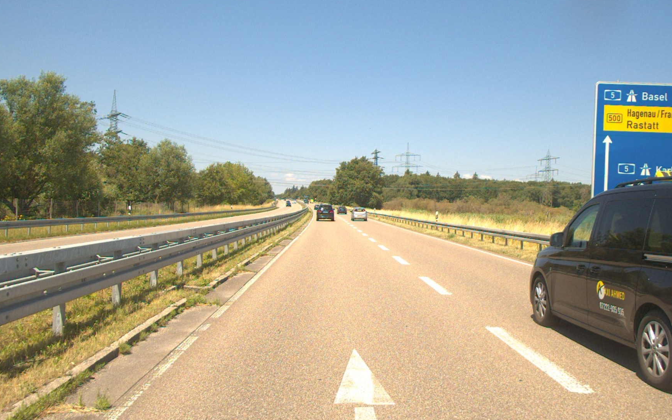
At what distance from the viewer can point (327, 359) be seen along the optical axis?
6202 millimetres

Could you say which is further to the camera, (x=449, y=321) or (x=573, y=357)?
(x=449, y=321)

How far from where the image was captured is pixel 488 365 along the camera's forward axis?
20.1 feet

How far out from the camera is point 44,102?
49790mm

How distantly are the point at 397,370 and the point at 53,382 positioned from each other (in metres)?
2.92

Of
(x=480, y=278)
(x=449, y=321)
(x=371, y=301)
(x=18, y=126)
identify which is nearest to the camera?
(x=449, y=321)

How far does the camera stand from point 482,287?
11944mm

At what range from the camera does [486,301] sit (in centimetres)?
1022

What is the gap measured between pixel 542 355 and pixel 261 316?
3.85 meters

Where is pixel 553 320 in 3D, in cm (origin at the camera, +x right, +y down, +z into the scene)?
(296, 143, 846)

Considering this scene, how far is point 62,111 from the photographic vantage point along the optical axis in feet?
162

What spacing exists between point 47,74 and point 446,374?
51842 mm

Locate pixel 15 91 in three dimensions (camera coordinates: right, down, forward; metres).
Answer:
(-24.56, -8.64, 48.09)

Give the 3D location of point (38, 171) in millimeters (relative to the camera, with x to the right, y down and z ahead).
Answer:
(-22589, -2785, 47583)

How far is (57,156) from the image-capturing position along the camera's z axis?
1948 inches

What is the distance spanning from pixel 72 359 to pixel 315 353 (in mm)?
2294

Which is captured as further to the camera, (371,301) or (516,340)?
(371,301)

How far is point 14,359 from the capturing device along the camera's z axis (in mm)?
5809

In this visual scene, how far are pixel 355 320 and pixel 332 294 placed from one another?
8.10ft

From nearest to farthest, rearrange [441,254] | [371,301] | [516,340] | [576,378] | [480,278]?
[576,378] → [516,340] → [371,301] → [480,278] → [441,254]

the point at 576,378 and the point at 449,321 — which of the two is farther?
the point at 449,321

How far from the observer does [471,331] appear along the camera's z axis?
25.1 ft

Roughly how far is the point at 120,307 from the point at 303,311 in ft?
8.24
